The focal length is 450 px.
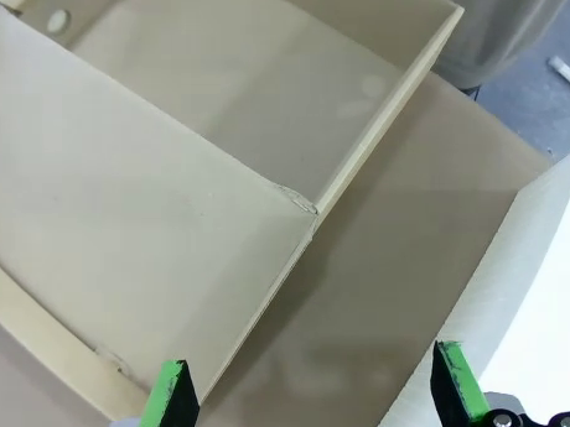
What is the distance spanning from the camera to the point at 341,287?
14.59 inches

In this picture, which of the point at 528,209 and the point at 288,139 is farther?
the point at 288,139

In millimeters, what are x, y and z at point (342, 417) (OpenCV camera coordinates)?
(46, 169, 343)

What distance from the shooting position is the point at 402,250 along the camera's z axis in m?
0.381

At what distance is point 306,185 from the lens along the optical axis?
0.390 metres

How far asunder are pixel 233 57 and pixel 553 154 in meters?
1.357

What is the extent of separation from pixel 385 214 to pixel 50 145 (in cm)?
28.1

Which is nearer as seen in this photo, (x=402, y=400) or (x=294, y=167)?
(x=402, y=400)

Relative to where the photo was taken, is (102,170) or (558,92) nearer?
(102,170)

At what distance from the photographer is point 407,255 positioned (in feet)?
1.245

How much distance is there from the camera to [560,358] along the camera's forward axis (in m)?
0.312

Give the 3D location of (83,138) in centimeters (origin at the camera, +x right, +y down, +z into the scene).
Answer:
(-13.7, -5.2, 28.2)

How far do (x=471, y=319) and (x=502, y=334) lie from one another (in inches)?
2.96

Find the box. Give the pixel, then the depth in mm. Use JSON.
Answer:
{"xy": [172, 171], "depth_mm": 270}

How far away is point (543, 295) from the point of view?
0.233m

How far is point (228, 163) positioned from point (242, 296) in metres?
0.081

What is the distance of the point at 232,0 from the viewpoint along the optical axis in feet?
1.439

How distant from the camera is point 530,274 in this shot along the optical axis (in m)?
0.247
